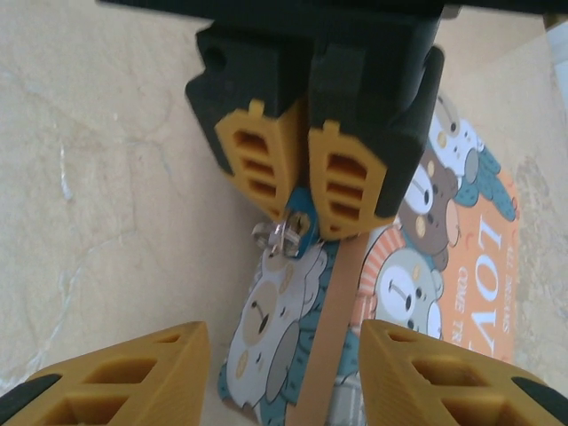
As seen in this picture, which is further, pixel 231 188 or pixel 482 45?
pixel 482 45

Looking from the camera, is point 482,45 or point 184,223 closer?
point 184,223

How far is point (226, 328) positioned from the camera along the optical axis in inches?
7.03

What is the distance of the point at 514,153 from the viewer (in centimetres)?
38.6

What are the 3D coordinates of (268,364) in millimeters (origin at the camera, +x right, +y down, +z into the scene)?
(-7, 61, 137)

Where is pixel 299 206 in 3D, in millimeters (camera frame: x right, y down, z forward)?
(4, -2, 109)

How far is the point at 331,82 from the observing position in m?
0.068

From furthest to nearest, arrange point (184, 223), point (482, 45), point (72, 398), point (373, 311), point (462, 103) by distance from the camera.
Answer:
point (482, 45) → point (462, 103) → point (184, 223) → point (373, 311) → point (72, 398)

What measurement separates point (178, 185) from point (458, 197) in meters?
0.145

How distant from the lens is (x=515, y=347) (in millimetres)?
311

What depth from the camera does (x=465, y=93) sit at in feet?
1.164

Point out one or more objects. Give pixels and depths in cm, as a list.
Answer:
- padlock (302,222): 11.3 cm

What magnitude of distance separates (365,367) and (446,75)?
340 millimetres

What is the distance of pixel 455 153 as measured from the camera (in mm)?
182

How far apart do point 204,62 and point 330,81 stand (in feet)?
0.102

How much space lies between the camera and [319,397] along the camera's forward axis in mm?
112

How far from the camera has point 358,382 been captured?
111 millimetres

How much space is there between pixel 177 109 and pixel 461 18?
0.361 meters
